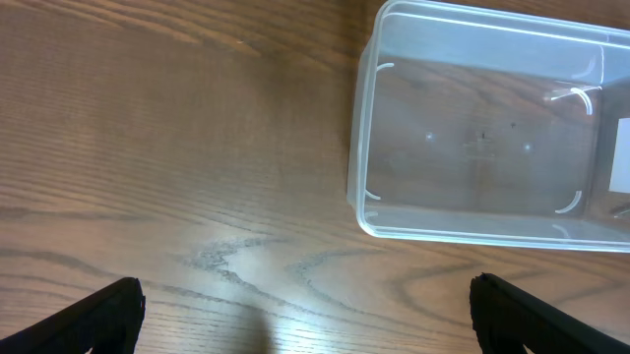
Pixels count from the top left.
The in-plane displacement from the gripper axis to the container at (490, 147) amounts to 196 millimeters right and 56 millimeters down.
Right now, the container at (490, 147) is 336 millimeters from the gripper tips.
